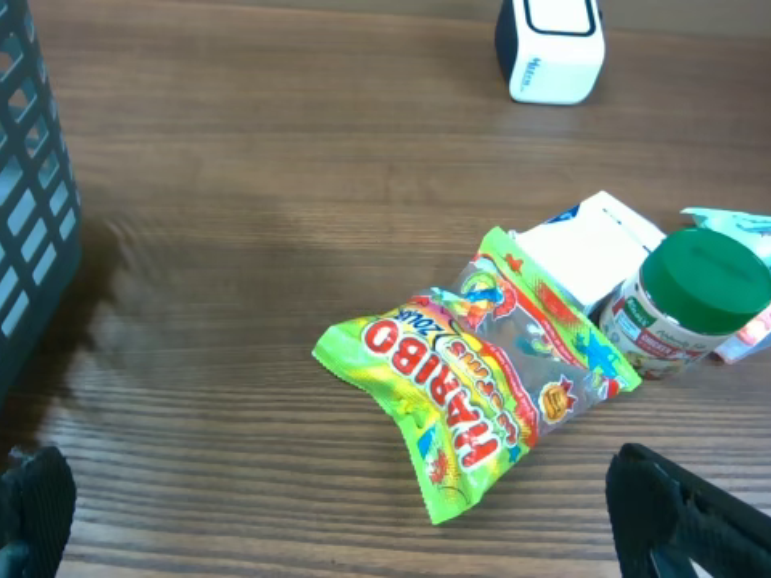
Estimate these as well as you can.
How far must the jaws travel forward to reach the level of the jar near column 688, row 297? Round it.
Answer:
about 8 in
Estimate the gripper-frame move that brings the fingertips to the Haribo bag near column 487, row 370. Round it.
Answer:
3 in right, 4 in down and 7 in forward
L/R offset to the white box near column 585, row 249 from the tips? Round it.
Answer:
7 in right
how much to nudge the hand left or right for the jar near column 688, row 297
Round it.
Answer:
8 in right
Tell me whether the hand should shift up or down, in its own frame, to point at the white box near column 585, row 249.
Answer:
down
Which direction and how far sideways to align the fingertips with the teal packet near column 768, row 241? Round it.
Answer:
13 in right
